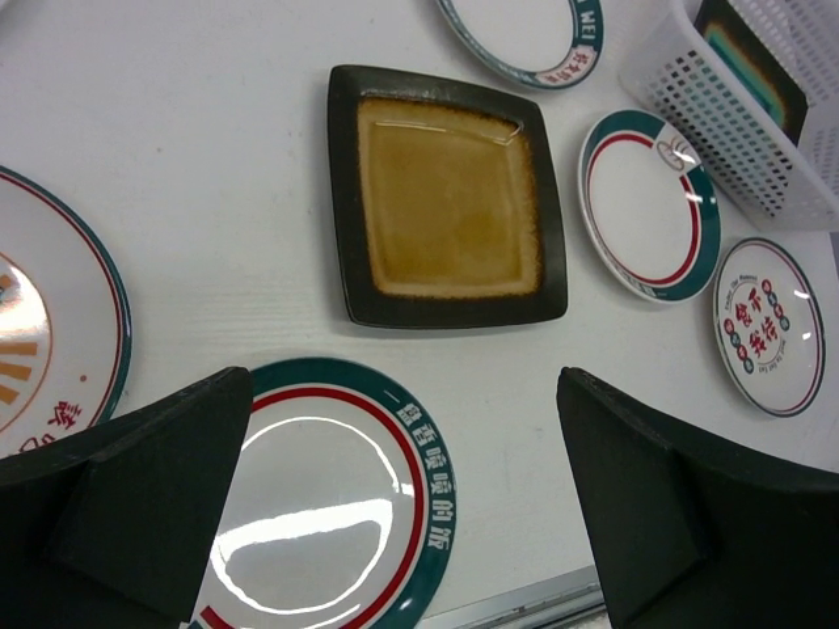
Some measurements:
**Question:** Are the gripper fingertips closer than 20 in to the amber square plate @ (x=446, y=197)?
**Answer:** Yep.

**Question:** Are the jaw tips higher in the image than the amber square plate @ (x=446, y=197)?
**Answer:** Nope.

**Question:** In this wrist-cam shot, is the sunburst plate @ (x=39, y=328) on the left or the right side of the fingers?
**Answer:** left

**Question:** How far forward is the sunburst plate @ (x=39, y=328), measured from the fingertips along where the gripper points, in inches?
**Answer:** 3.5

